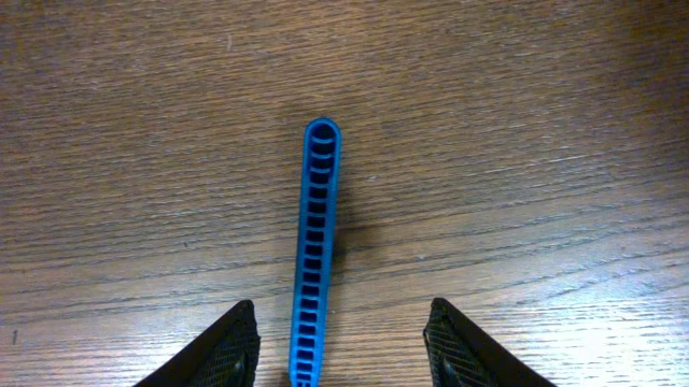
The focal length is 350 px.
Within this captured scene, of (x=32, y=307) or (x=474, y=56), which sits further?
(x=32, y=307)

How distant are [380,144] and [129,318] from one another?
10.8cm

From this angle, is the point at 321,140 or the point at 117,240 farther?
the point at 117,240

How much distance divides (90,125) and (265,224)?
67 millimetres

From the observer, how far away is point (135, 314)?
12.4cm

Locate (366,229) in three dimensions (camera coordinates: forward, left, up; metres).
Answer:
(0.114, -0.007, -0.012)

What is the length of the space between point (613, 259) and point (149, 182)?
0.154 m

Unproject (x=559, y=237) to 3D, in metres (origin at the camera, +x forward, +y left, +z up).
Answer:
(0.111, -0.068, -0.014)

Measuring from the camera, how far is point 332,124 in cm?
9.8

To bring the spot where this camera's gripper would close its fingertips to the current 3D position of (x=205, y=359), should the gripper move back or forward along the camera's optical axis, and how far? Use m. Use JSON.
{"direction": "back", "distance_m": 0.032}

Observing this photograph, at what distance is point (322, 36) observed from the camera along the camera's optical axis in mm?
106

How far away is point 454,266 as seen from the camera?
0.375 feet

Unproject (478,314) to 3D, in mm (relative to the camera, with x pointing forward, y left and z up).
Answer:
(116, -44, -40)

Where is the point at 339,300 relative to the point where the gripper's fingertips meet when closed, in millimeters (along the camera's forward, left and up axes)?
(23, 1, -2)

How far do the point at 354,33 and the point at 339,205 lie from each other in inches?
2.10

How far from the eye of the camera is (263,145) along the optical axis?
0.369ft

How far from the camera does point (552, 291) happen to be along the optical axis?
4.47 inches

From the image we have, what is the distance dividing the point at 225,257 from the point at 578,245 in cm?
11.6

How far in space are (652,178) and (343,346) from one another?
11.2 centimetres

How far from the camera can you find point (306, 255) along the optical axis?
106mm

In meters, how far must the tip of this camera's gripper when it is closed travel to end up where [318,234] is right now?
0.026

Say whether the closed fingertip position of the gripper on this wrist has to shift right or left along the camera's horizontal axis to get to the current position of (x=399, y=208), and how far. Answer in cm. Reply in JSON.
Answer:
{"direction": "right", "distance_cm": 1.8}

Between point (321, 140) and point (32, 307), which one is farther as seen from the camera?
point (32, 307)

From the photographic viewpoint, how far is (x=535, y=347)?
0.117 metres

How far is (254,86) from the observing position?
0.360 ft
